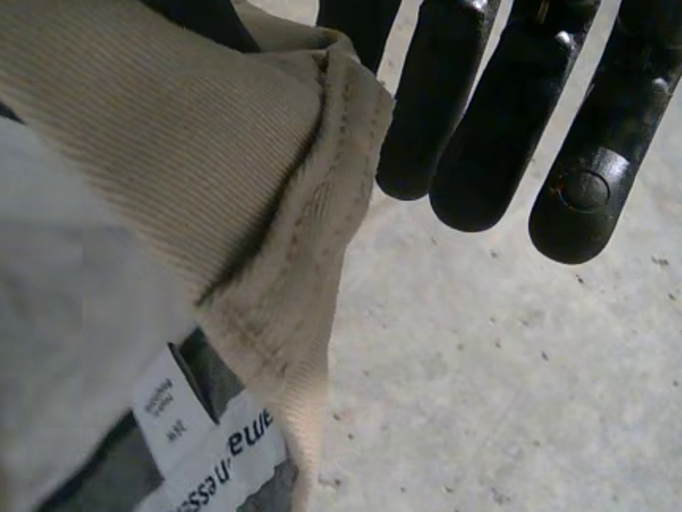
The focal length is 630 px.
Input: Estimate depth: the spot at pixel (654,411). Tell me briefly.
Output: 26.3 in from the camera.
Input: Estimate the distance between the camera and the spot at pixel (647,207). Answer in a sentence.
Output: It's about 32.4 in away.
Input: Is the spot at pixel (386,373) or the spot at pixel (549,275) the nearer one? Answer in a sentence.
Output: The spot at pixel (386,373) is closest.
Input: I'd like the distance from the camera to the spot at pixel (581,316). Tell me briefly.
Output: Depth: 27.9 in.
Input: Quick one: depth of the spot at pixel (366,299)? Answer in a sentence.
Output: It's roughly 25.8 in from the lens.
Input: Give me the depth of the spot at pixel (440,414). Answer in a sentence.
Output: The spot at pixel (440,414) sits about 24.1 in away.
